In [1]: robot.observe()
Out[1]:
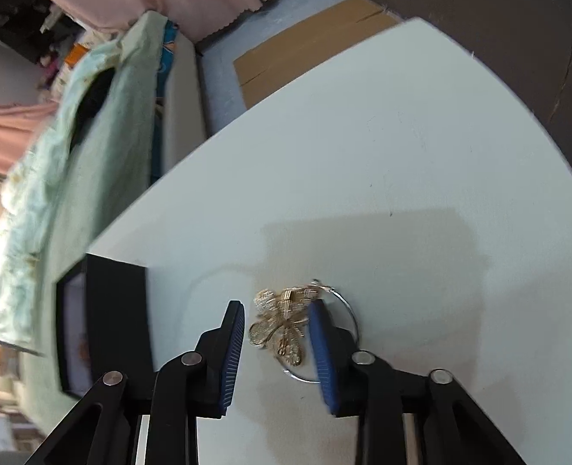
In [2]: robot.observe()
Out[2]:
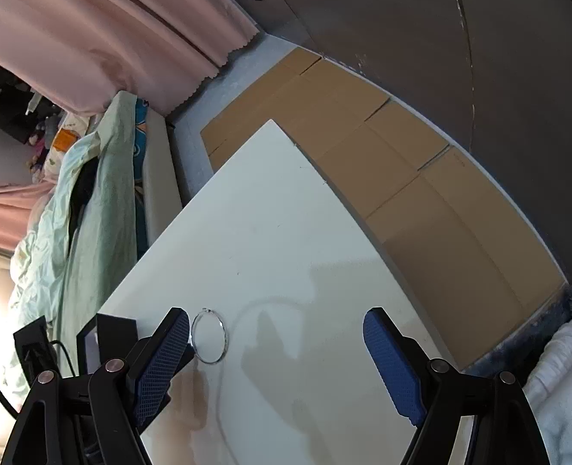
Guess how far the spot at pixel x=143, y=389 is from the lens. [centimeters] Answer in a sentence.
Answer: The z-distance from the camera to the spot at pixel x=143, y=389 is 6.4 cm.
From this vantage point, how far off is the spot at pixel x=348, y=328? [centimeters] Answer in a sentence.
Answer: The distance between the lens and the spot at pixel x=348, y=328 is 15.9 cm.
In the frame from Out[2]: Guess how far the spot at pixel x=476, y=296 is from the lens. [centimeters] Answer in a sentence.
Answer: By my estimate, the spot at pixel x=476, y=296 is 45.0 cm from the camera.
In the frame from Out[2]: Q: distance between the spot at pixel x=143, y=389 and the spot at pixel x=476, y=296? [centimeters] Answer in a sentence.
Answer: The spot at pixel x=476, y=296 lies at a distance from the spot at pixel x=143, y=389 of about 60.4 cm.
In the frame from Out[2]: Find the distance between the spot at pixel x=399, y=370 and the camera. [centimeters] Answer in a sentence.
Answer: In camera coordinates, the spot at pixel x=399, y=370 has a depth of 7.6 cm.
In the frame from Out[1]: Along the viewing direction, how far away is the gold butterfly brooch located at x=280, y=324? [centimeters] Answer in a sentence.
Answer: Relative to the camera, the gold butterfly brooch located at x=280, y=324 sits at a depth of 13.2 cm.
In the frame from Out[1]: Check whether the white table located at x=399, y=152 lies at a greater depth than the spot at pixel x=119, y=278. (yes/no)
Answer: No.
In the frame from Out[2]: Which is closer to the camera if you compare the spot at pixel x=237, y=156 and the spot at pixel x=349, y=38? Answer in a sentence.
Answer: From the camera's viewpoint, the closer of the spot at pixel x=237, y=156 and the spot at pixel x=349, y=38 is the spot at pixel x=237, y=156.
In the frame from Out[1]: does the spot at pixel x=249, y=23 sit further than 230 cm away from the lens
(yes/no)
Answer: No.
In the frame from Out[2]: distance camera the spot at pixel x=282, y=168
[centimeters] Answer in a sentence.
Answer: Seen from the camera, the spot at pixel x=282, y=168 lies at a depth of 23.4 cm.
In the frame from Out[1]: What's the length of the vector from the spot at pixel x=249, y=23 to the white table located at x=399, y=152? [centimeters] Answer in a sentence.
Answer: The estimated distance from the white table located at x=399, y=152 to the spot at pixel x=249, y=23 is 151.3 cm.
